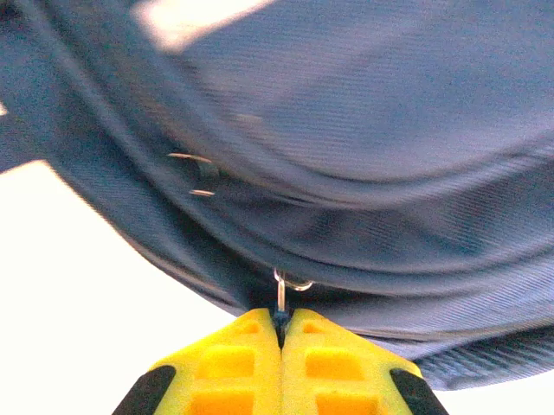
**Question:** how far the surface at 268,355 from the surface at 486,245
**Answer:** 2.7 in

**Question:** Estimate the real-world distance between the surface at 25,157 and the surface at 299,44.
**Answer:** 5.3 in

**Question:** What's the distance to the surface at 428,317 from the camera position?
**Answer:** 4.1 in

